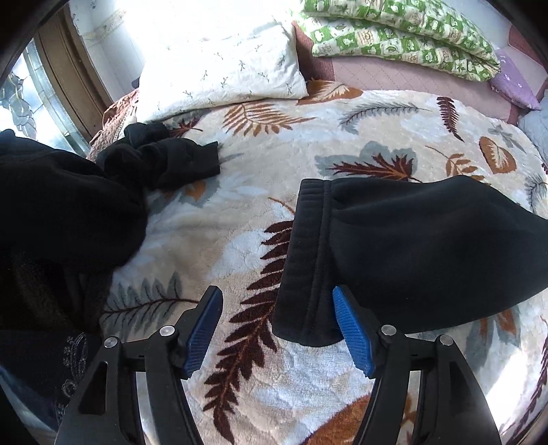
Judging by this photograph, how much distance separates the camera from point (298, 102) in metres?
0.37

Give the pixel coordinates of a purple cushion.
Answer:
[514,82]

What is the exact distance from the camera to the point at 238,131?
332mm

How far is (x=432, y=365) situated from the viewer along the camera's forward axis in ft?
0.18

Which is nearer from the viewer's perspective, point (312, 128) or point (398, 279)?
point (398, 279)

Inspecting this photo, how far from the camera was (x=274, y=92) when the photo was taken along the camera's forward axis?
358 mm

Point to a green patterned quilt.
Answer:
(404,34)

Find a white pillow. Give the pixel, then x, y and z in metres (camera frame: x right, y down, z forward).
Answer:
(223, 68), at (-0.109, -0.340, 0.328)

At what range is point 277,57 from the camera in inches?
12.61

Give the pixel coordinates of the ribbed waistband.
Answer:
[305, 260]

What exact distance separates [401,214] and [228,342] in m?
0.17

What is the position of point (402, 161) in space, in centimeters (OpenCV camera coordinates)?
(17.1, -10.1, 24.3)

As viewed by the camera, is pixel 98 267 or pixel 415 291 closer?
pixel 415 291

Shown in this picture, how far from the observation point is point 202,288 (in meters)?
0.19

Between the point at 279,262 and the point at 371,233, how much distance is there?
8.5cm

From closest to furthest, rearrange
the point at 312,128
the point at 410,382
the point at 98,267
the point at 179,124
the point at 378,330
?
the point at 378,330
the point at 410,382
the point at 98,267
the point at 312,128
the point at 179,124

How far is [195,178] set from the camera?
27.1 cm

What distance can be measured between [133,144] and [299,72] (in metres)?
0.36

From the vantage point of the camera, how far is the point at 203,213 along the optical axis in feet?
0.77

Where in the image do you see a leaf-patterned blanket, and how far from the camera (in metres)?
(267, 164), 0.270 metres

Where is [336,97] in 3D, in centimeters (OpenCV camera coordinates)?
(12.7, -29.2, 37.0)

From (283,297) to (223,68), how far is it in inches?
17.42
